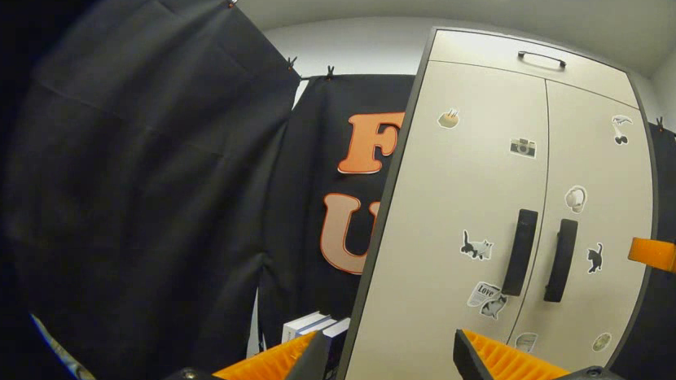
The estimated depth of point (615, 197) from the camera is 262mm.
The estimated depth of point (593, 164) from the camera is 295mm.
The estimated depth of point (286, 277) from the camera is 1064mm.
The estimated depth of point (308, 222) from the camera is 1109mm.
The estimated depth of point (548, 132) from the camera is 352mm.
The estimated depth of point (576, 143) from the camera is 320mm.
